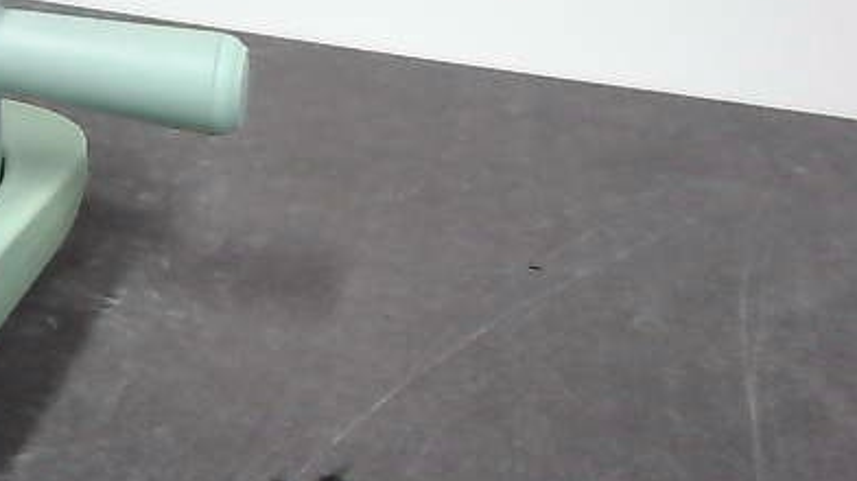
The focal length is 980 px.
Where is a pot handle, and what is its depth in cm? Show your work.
Position in the image: (121, 68)
Endpoints: (108, 111), (120, 23)
Size in the image = √((120 - 108)² + (111 - 23)²) = 89 px
Physical size ≈ 2.8 cm
Distance from the camera = focal length × physical size / size in the image = 980 × 2.8 / 89 = 30.8 cm
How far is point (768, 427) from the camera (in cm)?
37.1
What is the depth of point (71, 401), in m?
0.337
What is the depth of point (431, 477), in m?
0.324
